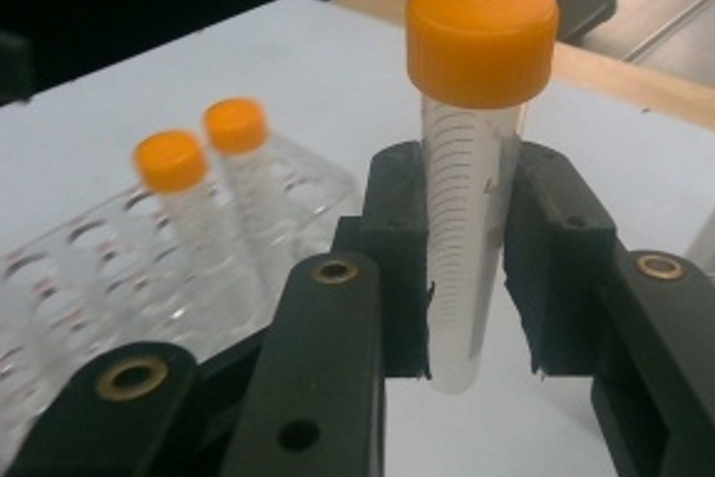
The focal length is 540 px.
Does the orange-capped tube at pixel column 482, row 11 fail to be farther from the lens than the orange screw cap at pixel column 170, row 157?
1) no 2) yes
2
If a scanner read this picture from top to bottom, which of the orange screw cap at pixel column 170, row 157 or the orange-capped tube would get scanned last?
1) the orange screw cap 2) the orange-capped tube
1
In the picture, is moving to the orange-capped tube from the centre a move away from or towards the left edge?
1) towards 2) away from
2
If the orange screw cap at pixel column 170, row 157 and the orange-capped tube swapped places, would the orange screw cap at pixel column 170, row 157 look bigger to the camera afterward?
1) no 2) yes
2
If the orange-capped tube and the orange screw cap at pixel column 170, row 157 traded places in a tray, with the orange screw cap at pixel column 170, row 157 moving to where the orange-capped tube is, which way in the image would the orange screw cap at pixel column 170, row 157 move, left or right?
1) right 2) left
1
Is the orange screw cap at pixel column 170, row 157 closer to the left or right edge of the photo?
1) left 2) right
1
